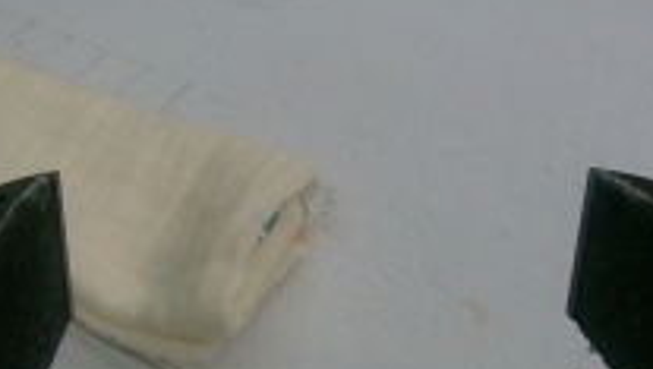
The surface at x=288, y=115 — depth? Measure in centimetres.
around 25.7 cm

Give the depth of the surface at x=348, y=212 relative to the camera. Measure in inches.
around 8.8 in

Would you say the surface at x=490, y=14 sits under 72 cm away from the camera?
yes

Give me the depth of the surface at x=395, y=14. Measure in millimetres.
around 323 mm

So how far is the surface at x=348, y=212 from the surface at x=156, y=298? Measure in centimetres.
around 7.6 cm

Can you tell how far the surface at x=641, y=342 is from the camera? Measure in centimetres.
around 9.2 cm

